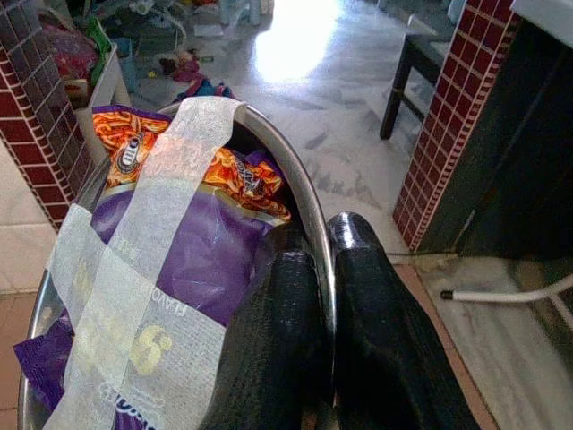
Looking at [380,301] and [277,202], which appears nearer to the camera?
[380,301]

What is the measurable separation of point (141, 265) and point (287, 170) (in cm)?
5.6

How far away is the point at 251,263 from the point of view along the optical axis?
0.104 m

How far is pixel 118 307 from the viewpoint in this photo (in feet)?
0.391

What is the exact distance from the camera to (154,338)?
0.108 m

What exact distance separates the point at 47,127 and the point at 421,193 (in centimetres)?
84.7

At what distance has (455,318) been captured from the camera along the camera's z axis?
2.990 ft

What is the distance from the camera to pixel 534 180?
2.851 feet

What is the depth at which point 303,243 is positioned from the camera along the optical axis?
0.086 m

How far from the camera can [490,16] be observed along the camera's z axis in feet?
2.234

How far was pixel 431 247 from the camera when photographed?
1.032 m

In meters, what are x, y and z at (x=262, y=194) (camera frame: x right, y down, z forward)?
(-0.007, -0.005, 0.107)

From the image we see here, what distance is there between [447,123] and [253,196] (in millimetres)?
844

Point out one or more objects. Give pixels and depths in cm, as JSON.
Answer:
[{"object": "purple snack bag", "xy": [200, 260], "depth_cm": 10.6}]

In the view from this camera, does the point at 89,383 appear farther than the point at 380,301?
Yes

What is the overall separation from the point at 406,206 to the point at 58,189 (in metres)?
0.858

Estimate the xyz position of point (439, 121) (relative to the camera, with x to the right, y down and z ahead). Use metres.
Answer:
(0.362, -0.212, 0.867)

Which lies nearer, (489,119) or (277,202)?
(277,202)
